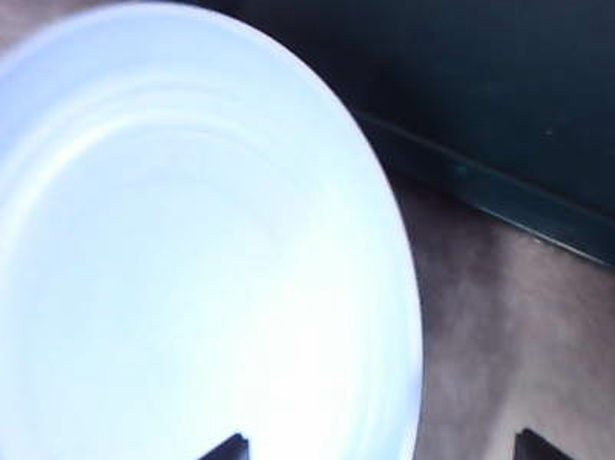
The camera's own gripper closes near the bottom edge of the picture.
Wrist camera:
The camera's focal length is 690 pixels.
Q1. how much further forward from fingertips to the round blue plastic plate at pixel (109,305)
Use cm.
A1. 10.6cm

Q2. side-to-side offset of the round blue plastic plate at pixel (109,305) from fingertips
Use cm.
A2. 9.0cm left

